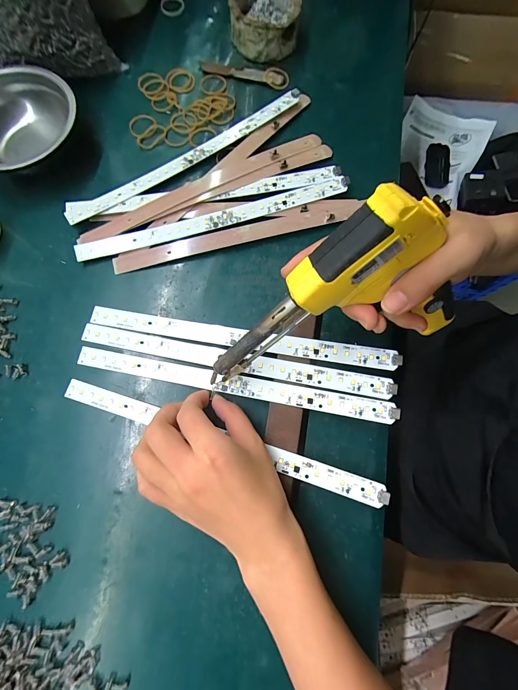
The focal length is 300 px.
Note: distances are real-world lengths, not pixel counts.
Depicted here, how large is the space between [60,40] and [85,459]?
0.44 metres

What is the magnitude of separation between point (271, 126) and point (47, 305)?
12.19 inches

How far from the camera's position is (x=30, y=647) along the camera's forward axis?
0.23m

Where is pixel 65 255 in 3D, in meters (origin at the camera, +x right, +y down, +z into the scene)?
(-0.200, -0.093, 0.310)

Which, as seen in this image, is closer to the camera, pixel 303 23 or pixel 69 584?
pixel 69 584

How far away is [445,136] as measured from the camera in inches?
30.43

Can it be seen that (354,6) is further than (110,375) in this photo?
Yes

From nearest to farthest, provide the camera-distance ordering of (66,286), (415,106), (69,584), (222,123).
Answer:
1. (69,584)
2. (66,286)
3. (222,123)
4. (415,106)

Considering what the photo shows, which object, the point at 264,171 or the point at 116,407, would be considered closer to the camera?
the point at 116,407

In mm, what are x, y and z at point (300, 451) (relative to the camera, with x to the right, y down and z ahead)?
(34, 88, 247)

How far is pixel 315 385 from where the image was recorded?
255 mm

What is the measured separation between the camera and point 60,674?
22.5cm

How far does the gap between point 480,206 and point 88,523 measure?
35.99 inches

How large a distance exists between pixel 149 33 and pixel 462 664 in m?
0.71

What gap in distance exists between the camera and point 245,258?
0.31 meters

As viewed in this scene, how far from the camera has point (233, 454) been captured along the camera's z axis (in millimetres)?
202

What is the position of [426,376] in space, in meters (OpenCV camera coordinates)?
(0.197, 0.037, 0.353)

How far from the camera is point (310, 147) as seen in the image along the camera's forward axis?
0.34 metres

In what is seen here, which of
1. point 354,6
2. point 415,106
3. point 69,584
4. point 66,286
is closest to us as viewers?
point 69,584

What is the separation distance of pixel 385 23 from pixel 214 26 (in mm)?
244

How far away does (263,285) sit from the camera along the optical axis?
0.982 feet

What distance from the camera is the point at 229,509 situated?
198 millimetres

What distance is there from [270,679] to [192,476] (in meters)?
0.18
